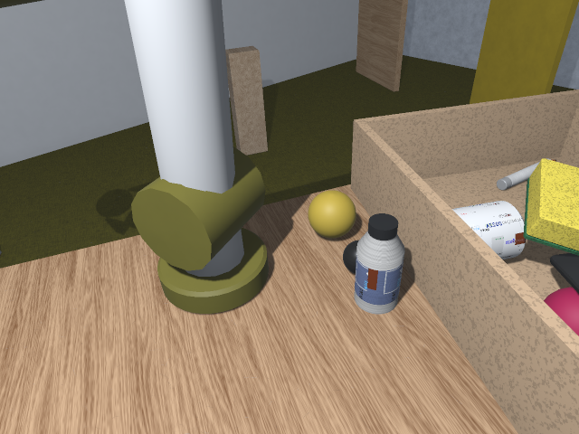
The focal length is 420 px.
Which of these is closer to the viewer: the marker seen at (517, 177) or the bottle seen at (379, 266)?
the bottle
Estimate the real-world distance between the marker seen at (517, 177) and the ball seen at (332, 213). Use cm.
around 33.2 cm
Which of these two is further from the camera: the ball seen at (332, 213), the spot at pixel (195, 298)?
the ball seen at (332, 213)
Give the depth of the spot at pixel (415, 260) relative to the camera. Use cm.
around 49.8 cm
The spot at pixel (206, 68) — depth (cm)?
around 35.4 cm
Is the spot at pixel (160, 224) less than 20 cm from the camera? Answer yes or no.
no
